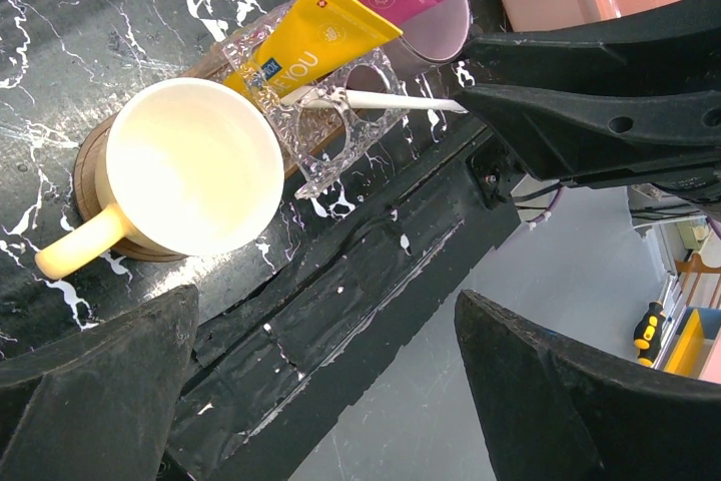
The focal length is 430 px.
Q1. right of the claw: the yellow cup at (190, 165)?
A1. No.

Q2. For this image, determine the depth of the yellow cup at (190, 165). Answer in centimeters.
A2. The yellow cup at (190, 165) is at a depth of 20 centimeters.

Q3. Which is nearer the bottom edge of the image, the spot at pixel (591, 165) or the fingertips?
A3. The fingertips are nearer the bottom of the image than the spot at pixel (591, 165).

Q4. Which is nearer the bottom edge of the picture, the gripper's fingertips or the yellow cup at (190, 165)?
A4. The gripper's fingertips are closer to the bottom edge than the yellow cup at (190, 165).

